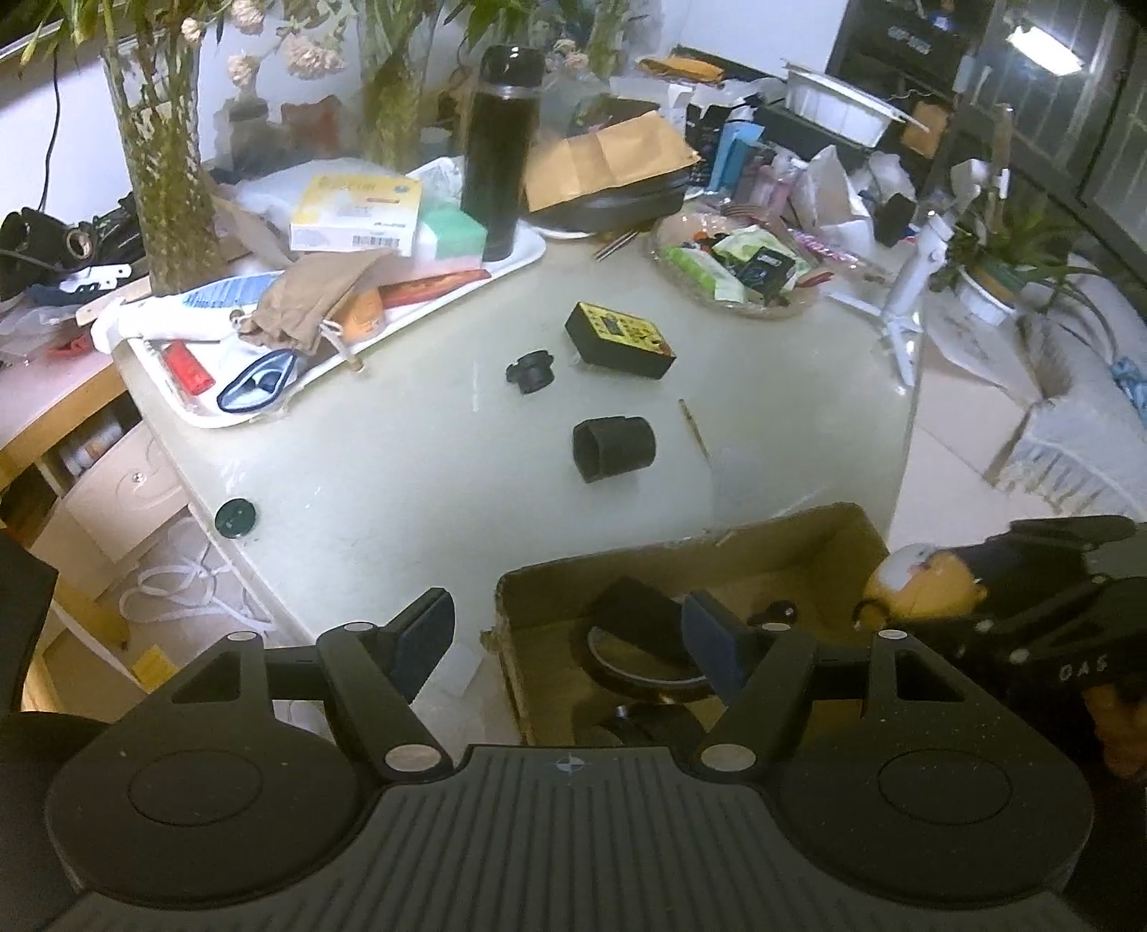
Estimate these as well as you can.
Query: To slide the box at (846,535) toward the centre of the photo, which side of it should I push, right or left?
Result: right
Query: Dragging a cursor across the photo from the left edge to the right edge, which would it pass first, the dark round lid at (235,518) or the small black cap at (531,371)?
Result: the dark round lid
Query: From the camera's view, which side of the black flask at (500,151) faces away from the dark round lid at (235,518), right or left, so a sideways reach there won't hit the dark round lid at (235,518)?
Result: right
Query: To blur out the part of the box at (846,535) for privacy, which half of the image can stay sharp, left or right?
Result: left
